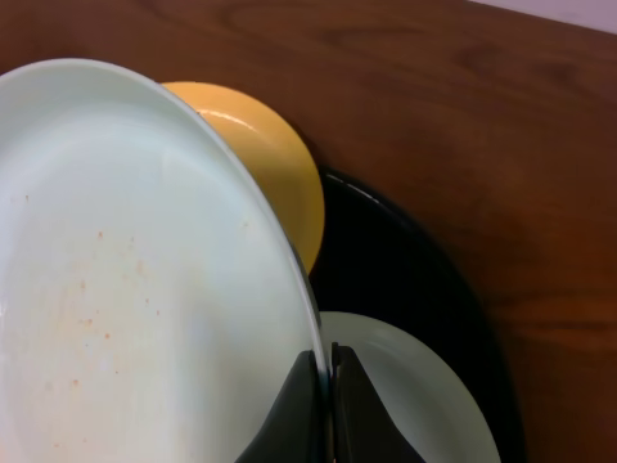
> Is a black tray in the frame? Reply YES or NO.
YES
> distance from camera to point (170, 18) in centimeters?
about 39.8 centimeters
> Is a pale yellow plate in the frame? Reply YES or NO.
YES
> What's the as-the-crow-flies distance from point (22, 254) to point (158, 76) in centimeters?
about 25.8 centimeters
